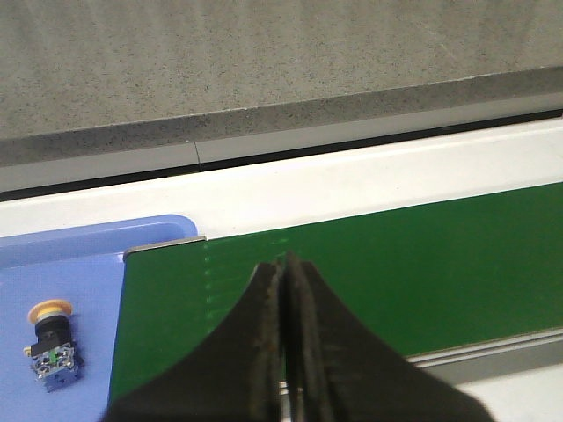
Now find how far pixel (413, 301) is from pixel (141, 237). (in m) 0.297
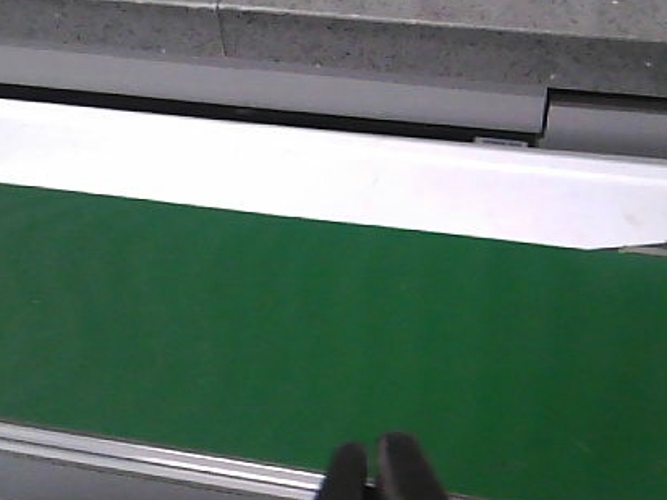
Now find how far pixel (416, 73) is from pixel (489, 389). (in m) 0.255
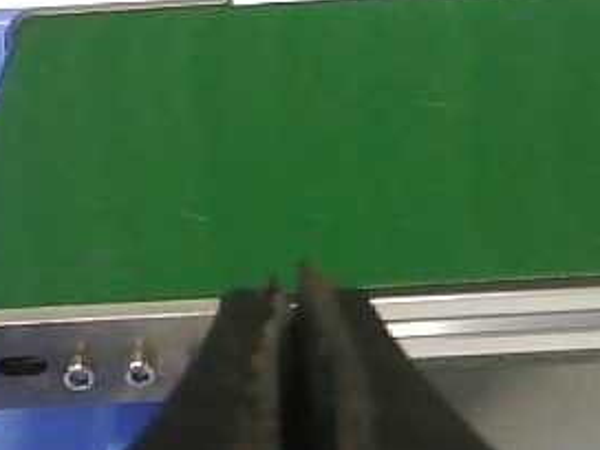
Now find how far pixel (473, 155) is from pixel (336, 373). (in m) 0.204
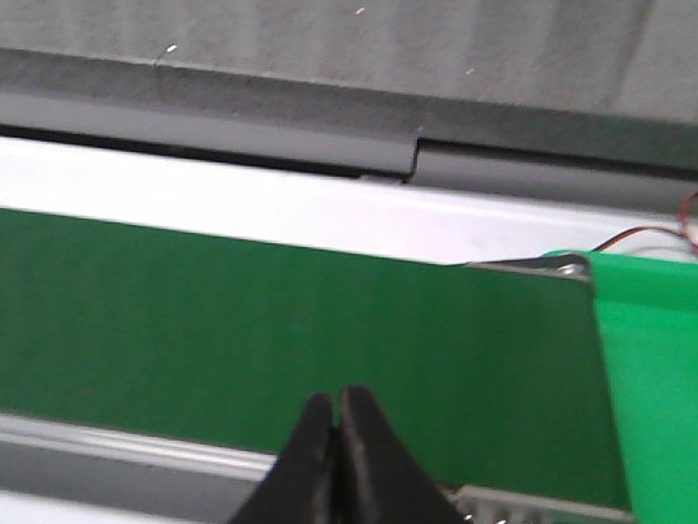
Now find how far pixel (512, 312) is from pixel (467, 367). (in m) 0.051
